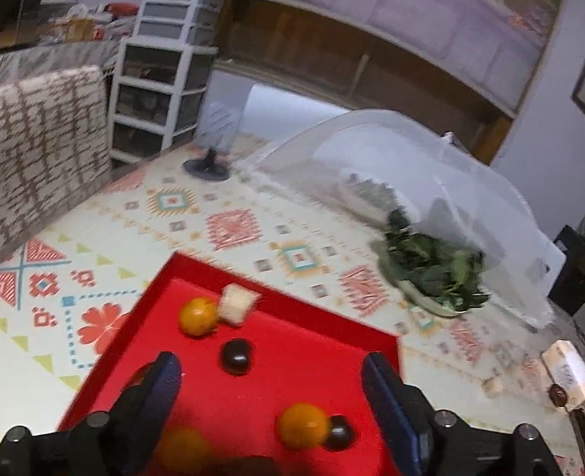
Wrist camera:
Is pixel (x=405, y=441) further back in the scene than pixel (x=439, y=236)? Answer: No.
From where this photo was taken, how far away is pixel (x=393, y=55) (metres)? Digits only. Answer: 1.281
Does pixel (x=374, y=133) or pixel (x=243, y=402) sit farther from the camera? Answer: pixel (x=374, y=133)
